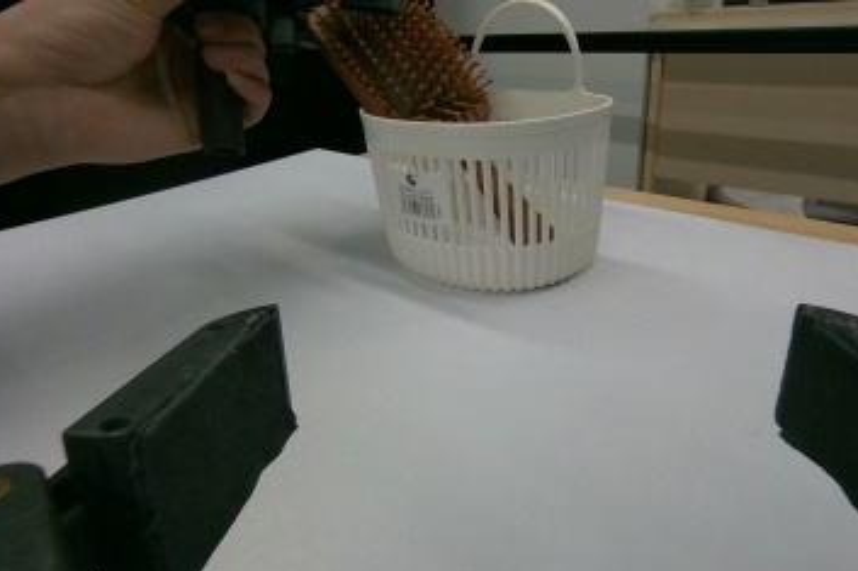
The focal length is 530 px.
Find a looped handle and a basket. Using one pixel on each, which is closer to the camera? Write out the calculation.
Looped handle: at (577, 57), depth ≈ 32.8 cm
Basket: at (487, 185), depth ≈ 28.4 cm
Compare the depths: 28.4 < 32.8
Closer to the camera: basket
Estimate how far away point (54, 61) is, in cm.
26.1
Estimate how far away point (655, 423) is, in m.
0.219
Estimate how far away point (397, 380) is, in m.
0.252
